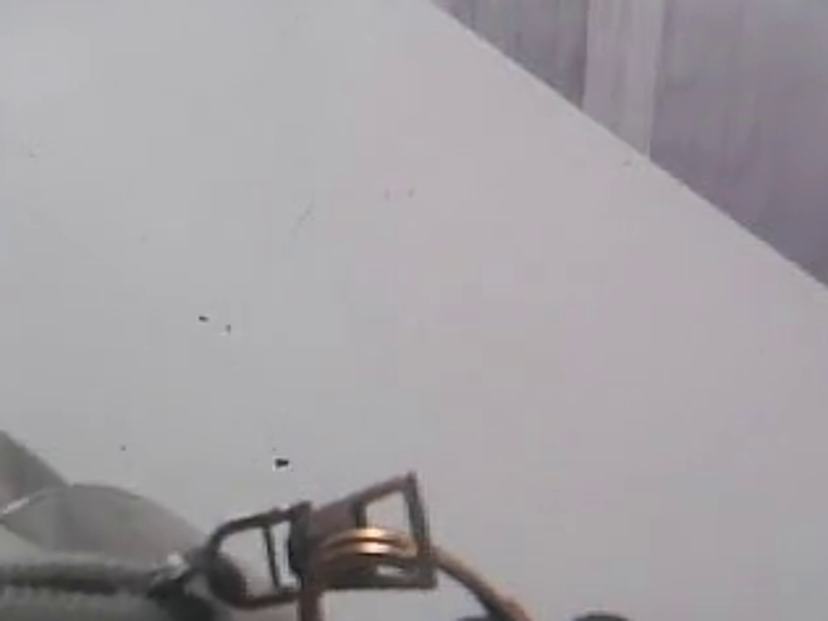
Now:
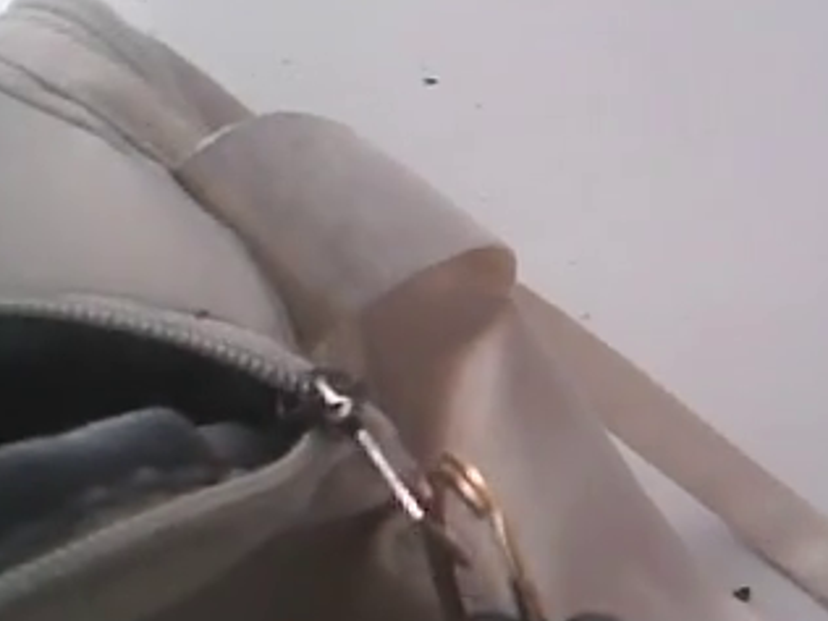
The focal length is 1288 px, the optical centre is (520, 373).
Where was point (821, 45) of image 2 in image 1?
[670, 412]
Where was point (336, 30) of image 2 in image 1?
[176, 408]
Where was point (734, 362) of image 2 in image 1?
out of view
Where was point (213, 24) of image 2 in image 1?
[41, 407]
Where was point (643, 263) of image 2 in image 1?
out of view
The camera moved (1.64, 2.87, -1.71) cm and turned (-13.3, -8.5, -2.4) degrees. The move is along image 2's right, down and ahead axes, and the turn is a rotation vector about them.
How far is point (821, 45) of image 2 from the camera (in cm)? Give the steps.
Match in image 1: (670, 412)
Lens distortion: small
Corrected for the turn = (670, 412) rotated by (13.3, 8.5, 2.4) degrees = (879, 116)
Disparity in y = 116 - 45 = 71 px
Pixels from centre = 116 - 373 = -257 px
Depth = (focal length × move down - pixels from centre × move ahead) / disparity = (1288 × 2.87 - (-257) × (-1.71)) / 71 = (3696.56 - 439.47) / 71 = 3257.09 / 71 = 45.9 cm
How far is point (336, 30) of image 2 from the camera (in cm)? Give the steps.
Match in image 1: (176, 408)
Lens distortion: small
Corrected for the turn = (176, 408) rotated by (13.3, 8.5, 2.4) degrees = (375, 98)
Disparity in y = 98 - 30 = 68 px
Pixels from centre = 98 - 373 = -275 px
Depth = (focal length × move down - pixels from centre × move ahead) / disparity = (1288 × 2.87 - (-275) × (-1.71)) / 68 = (3696.56 - 470.25) / 68 = 3226.31 / 68 = 47.4 cm
